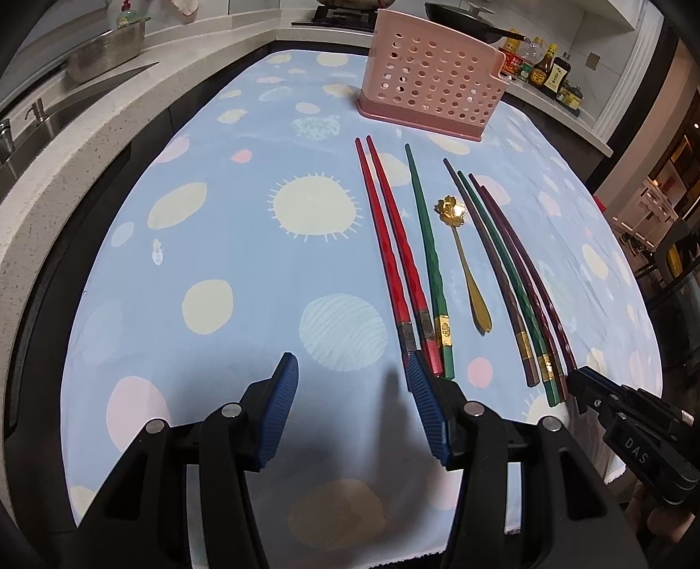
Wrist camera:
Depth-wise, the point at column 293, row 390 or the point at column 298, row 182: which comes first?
Pretty sure it's the point at column 293, row 390.

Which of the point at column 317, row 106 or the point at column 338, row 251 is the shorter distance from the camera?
The point at column 338, row 251 is closest.

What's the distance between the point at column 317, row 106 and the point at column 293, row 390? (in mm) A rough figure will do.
Roughly 317 mm.

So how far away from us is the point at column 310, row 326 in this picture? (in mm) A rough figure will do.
That's 147 mm.

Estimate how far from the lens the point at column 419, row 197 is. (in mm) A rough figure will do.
The camera is 219 mm from the point at column 419, row 197.

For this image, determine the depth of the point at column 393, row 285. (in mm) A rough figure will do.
167 mm from the camera.

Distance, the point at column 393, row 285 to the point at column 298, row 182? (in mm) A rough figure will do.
Around 111 mm, point to point.

